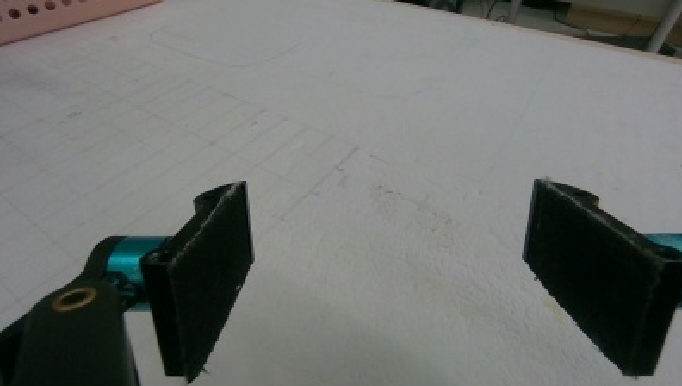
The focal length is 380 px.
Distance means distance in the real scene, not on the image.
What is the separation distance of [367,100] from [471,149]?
8.4 centimetres

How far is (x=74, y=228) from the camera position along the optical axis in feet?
0.602

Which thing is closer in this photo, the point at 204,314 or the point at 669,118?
the point at 204,314

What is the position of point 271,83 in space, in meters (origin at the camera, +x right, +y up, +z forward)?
(-0.054, 0.085, 0.290)

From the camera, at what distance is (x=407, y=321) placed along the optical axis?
0.480ft

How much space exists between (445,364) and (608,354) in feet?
0.233

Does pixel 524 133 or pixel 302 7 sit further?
pixel 302 7

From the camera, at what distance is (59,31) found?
37.1cm

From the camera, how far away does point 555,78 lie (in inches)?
11.65

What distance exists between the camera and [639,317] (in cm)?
6.4

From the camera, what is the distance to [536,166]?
0.216 m

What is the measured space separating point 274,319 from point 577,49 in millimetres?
362

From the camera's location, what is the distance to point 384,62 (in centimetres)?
31.7

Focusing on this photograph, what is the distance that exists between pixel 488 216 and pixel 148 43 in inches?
13.24

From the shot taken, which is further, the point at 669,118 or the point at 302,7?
the point at 302,7

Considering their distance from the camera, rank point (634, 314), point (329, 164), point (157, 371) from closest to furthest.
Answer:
1. point (634, 314)
2. point (157, 371)
3. point (329, 164)

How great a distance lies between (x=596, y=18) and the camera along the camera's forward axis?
1.947m

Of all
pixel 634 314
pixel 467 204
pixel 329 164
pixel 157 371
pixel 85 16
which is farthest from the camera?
pixel 85 16

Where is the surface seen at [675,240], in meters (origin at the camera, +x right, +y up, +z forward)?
(0.065, -0.009, 0.071)

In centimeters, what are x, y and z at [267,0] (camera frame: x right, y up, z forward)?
(-8.7, 22.9, 44.4)

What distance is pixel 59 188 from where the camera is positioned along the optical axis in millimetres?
205

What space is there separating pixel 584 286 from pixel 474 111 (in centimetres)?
20.3

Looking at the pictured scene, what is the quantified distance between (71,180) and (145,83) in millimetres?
113
